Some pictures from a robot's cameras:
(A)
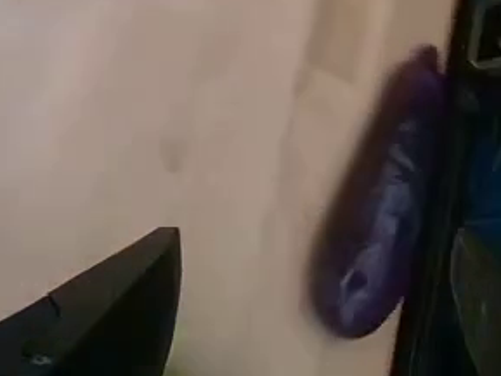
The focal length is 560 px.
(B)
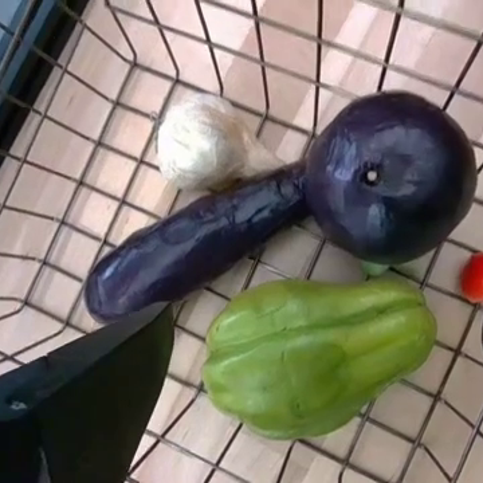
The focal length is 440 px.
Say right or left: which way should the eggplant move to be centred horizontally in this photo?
left
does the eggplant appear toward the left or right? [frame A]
right
